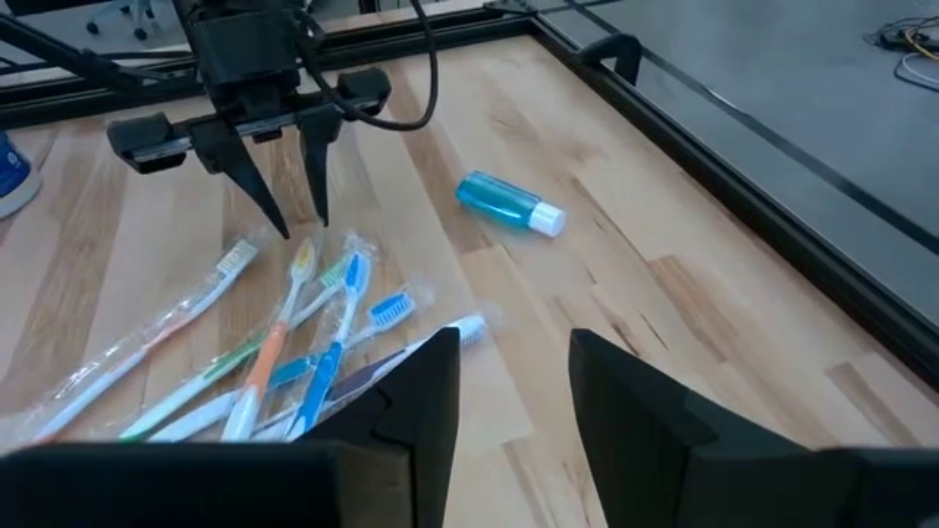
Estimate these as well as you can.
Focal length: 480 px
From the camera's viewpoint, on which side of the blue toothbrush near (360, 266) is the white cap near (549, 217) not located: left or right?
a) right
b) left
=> b
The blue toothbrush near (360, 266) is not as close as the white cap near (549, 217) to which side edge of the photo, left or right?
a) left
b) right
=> b
